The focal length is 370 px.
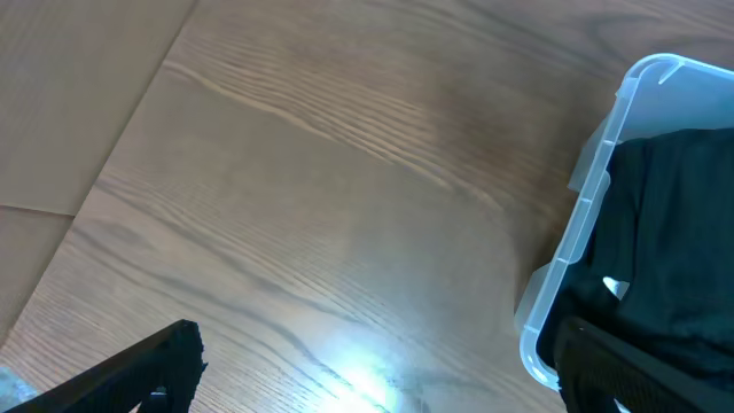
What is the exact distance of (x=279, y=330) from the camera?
0.44 metres

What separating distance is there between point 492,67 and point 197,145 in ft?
1.30

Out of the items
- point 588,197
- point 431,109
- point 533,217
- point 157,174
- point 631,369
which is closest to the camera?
point 631,369

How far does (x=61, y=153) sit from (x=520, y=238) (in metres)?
0.58

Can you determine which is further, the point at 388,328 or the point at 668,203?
the point at 388,328

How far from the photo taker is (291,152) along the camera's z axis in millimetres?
479

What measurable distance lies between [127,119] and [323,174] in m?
0.31

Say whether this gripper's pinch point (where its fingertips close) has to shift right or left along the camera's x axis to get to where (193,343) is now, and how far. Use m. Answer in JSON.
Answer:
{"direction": "left", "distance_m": 0.045}

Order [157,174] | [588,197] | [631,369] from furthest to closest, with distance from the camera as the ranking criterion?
[157,174] > [588,197] > [631,369]

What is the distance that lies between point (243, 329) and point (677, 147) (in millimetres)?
483

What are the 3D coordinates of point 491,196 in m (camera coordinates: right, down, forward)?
(0.141, -0.012, 0.430)

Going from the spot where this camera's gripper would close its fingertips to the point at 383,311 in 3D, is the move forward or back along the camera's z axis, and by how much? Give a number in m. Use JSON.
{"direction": "forward", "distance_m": 0.330}

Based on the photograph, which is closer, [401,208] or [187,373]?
[187,373]

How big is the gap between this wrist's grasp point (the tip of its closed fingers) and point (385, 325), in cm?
34.2

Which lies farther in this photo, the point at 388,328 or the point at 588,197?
the point at 388,328

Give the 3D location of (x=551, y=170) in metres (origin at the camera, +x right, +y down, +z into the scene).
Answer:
(0.208, -0.042, 0.425)

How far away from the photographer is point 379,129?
1.529 ft

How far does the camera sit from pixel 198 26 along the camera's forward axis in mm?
538

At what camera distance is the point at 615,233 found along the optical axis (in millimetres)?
343

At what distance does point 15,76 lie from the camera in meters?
0.41

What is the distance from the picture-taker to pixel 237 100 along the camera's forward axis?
0.51 metres

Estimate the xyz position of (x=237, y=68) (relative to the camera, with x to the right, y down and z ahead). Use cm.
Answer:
(-18.3, -19.3, 51.5)

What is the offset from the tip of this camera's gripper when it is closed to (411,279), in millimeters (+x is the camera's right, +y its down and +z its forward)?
(48, 49, 332)

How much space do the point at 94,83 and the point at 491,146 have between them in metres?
0.51

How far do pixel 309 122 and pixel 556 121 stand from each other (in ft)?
0.99

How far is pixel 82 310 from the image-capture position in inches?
19.07

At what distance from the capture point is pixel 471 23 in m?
0.47
